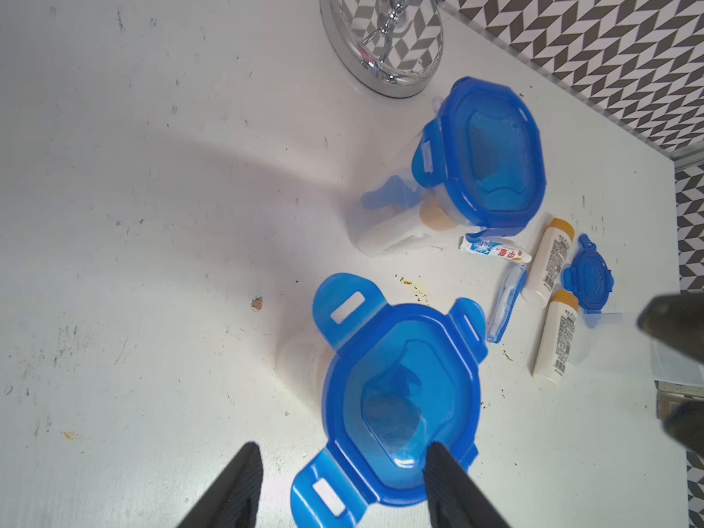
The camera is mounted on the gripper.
Input: Could you work out how far sideways the hand needs to shift to line up with the lid at (478,152)?
A. right: 8.6 centimeters
B. left: 8.6 centimeters
Output: A
Input: To get my fingers lined up with the white bottle at (551,255), which way and how far do I move sideways?
A. right: 28.7 centimeters
B. left: 28.7 centimeters
Output: A
Input: Is the gripper to the left of the white-blue toothpaste tube in the image?
A. Yes
B. No
Output: A
Input: Would the white bottle at (551,255) remain out ahead of the end effector after it moves 23 centimeters forward?
A. No
B. Yes
Output: B
